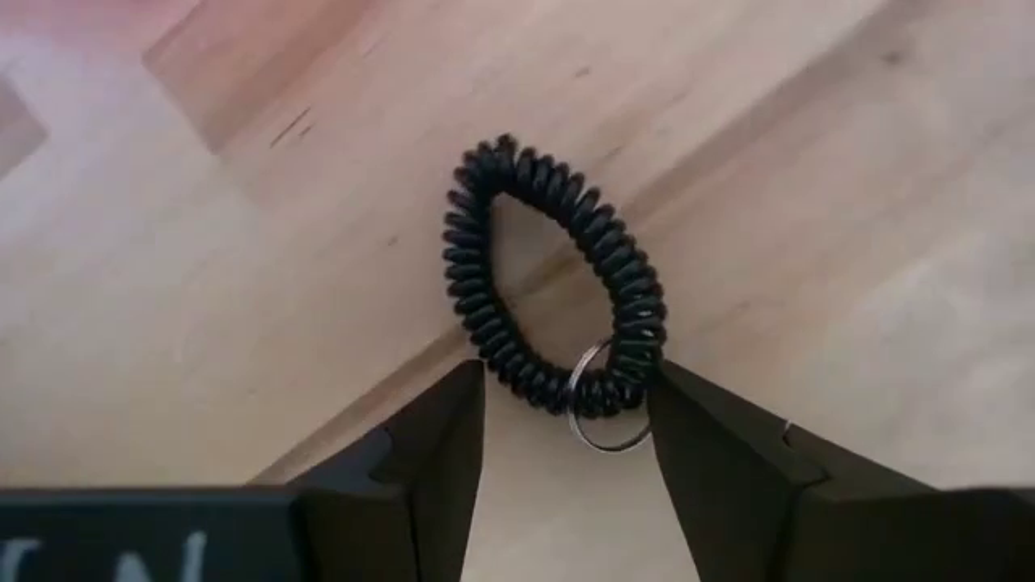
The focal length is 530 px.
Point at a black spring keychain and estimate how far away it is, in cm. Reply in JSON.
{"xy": [584, 393], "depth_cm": 10.5}
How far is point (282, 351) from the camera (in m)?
0.124
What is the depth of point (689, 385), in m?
0.089
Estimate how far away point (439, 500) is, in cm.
7.0
